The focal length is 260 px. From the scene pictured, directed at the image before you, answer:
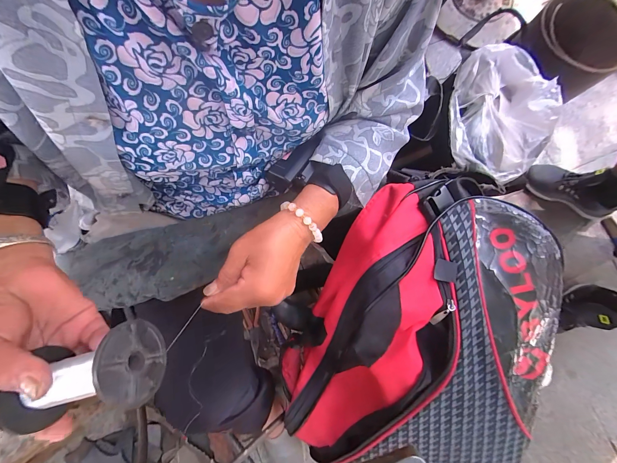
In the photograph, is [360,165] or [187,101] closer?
[187,101]

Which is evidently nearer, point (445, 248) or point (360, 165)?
point (360, 165)

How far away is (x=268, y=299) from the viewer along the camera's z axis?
0.244m

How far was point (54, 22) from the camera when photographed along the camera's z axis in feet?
0.486

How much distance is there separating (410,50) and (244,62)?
16.2 centimetres

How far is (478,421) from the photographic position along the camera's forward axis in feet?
1.131

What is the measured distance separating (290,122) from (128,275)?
0.278m

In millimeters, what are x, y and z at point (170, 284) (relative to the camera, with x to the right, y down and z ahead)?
(-174, 67, 326)

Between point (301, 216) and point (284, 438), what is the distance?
2.068ft

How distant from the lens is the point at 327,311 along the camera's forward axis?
449 millimetres

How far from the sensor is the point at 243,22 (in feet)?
0.564

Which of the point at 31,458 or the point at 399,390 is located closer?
the point at 399,390

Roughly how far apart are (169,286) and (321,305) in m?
0.245

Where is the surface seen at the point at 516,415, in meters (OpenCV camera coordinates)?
(0.272, 0.240, 0.339)

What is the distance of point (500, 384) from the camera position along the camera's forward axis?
1.083ft

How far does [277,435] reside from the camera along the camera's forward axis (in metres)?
0.610

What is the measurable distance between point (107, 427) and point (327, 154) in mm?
888

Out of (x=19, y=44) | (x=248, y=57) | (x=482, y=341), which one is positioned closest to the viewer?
(x=19, y=44)

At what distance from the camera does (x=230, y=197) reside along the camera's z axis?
0.308 meters

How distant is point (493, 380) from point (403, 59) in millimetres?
393

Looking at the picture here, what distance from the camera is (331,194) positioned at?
0.907 ft

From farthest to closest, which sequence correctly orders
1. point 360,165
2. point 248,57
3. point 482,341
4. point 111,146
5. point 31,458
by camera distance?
1. point 31,458
2. point 482,341
3. point 360,165
4. point 111,146
5. point 248,57

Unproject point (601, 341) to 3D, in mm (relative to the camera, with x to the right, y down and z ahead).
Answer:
(859, 323, 760)
